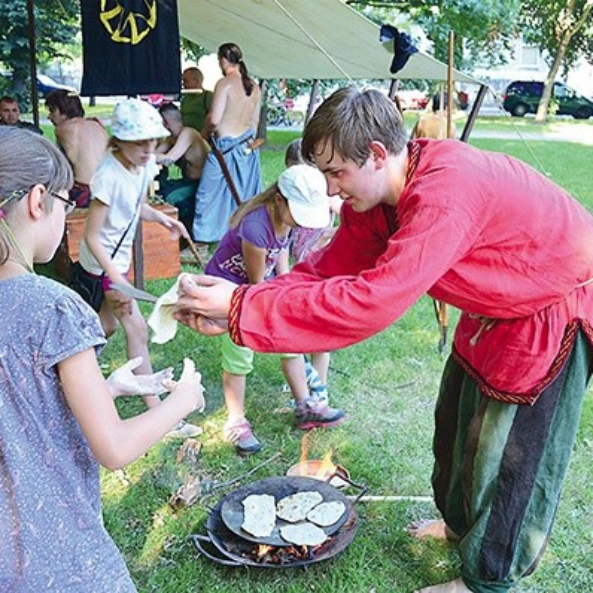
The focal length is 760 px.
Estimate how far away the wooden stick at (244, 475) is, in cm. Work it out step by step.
Edge pixels: (207, 490), (281, 455)
Physical size: about 36.7 cm
Apparent size = sqrt((281 - 207)^2 + (490 - 455)^2) = 82 px
Depth = focal length * physical size / apparent size = 760 * 36.7 / 82 = 340.1 cm
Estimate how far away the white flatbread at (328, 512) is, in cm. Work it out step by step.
Edge pixels: (307, 514), (344, 514)
Physical size: about 14.1 cm
Apparent size = 344 - 307 = 37 px
Depth = focal length * physical size / apparent size = 760 * 14.1 / 37 = 289.6 cm
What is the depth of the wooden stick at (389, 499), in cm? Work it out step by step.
Edge pixels: (349, 498), (432, 499)
Physical size: about 35.6 cm
Apparent size = sqrt((432 - 349)^2 + (499 - 498)^2) = 83 px
Depth = focal length * physical size / apparent size = 760 * 35.6 / 83 = 326.0 cm
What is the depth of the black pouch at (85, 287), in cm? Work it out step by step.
Edge pixels: (71, 265), (104, 298)
Physical size: about 24.1 cm
Apparent size = sqrt((104 - 71)^2 + (298 - 265)^2) = 47 px
Depth = focal length * physical size / apparent size = 760 * 24.1 / 47 = 389.7 cm
